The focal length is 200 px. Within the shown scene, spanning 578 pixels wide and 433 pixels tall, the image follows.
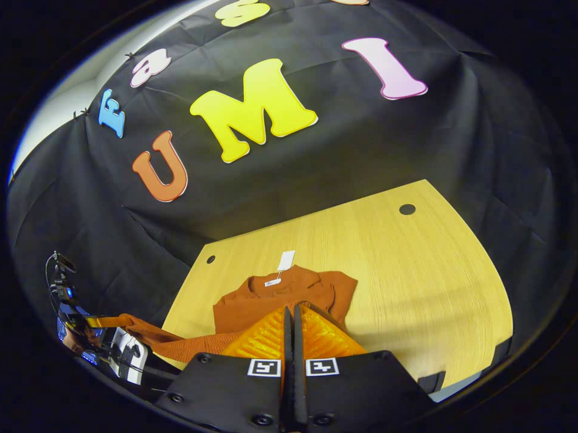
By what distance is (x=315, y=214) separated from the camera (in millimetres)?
758

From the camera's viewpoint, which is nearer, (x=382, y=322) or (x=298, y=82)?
(x=382, y=322)

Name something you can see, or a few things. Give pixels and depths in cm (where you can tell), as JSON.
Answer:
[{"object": "garment", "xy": [291, 292], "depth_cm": 47.5}, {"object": "table", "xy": [418, 270], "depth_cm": 37.0}, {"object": "dark bracket", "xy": [436, 380]}]

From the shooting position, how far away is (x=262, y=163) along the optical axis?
0.592 meters

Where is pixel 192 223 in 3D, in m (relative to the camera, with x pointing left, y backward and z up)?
(0.433, -0.790, -0.033)

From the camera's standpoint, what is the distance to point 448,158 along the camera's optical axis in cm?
51.1

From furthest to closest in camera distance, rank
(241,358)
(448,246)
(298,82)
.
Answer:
(298,82) → (448,246) → (241,358)

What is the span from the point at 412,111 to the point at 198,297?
1.055 meters

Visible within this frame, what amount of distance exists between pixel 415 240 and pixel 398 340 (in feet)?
0.987

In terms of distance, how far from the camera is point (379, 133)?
49.6cm

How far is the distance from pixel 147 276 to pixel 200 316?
51.7 cm

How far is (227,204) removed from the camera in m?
0.717

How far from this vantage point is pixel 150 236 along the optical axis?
844 millimetres

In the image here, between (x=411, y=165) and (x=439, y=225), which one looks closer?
(x=439, y=225)

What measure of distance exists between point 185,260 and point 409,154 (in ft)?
3.938

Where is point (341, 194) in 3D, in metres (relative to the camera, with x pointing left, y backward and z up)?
(-0.188, -0.668, 0.090)

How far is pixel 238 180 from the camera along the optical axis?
0.641 m

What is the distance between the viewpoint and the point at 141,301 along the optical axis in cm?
72.2
